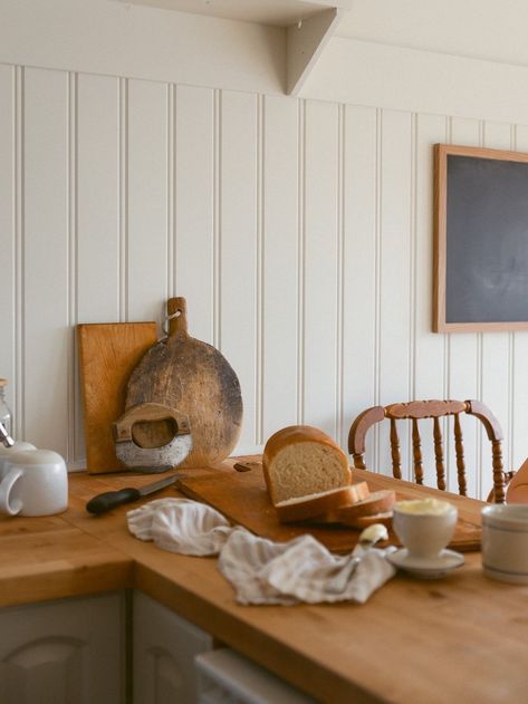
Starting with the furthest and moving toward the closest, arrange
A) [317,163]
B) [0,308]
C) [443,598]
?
[317,163] > [0,308] > [443,598]

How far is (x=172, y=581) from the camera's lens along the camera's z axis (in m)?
1.29

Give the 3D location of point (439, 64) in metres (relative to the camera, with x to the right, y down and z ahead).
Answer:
(0.47, -0.78, 2.61)

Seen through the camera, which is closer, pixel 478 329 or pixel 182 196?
pixel 182 196

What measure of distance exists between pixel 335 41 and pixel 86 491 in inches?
51.1

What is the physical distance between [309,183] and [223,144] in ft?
0.83

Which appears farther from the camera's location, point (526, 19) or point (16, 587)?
point (526, 19)

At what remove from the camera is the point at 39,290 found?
211 cm

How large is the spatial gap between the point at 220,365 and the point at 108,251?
368 mm

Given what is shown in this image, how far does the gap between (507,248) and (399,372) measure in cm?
50

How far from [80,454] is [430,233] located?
1.12 m

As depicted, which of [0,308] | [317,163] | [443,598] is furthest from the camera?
[317,163]

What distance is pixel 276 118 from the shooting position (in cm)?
238

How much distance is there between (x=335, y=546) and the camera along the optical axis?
55.4 inches

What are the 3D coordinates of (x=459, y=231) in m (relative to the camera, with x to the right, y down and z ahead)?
(0.54, -0.33, 2.65)

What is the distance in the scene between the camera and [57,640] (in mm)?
1392

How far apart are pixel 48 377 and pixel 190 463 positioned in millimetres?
373

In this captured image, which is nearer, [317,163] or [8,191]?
[8,191]

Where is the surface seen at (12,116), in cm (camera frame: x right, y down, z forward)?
(-54, -50, 207)

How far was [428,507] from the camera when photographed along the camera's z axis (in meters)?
1.31

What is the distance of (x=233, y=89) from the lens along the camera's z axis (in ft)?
7.59

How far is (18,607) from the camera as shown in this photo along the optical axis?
135 cm

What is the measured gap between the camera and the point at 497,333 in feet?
9.00
